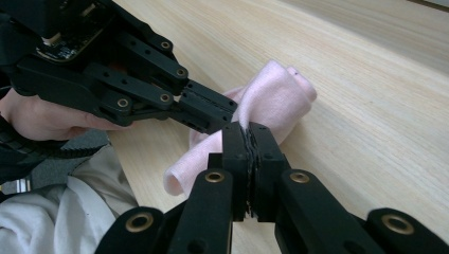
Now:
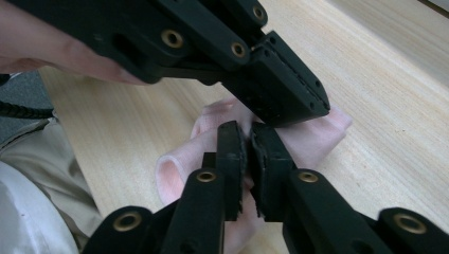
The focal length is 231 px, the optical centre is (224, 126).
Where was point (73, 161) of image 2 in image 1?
[121, 172]
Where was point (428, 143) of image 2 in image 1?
[394, 109]
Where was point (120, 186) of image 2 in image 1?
[147, 176]
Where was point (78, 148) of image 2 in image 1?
[119, 153]
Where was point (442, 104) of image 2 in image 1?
[406, 74]
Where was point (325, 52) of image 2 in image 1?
[301, 51]
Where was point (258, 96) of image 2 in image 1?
moved
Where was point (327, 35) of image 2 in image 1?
[302, 37]
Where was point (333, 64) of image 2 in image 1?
[307, 59]
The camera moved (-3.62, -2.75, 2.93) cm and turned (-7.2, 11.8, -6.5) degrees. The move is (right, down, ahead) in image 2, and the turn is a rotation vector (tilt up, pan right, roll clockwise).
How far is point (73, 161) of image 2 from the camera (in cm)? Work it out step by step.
In image 1: (121, 172)
Lens distortion: small
With the camera's turn undone = (121, 172) rotated by (7.2, -11.8, 6.5) degrees = (56, 130)
Disparity in y = 130 - 161 = -31 px
Pixels from centre = 130 - 126 = 4 px
Depth = (focal length * move down - pixels from centre * move ahead) / disparity = (231 * (-2.75) - 4 * 2.93) / (-31) = (-635.25 - 11.72) / (-31) = -646.97 / (-31) = 20.9 cm
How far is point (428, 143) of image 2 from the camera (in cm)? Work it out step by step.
In image 1: (394, 109)
Lens distortion: small
With the camera's turn undone = (394, 109) rotated by (7.2, -11.8, 6.5) degrees = (333, 98)
Disparity in x = 333 - 428 = -95 px
Pixels from centre = 333 - 224 = 109 px
Depth = (focal length * move right - pixels from centre * move ahead) / disparity = (231 * (-3.62) - 109 * 2.93) / (-95) = (-836.22 - 319.37) / (-95) = -1155.59 / (-95) = 12.2 cm
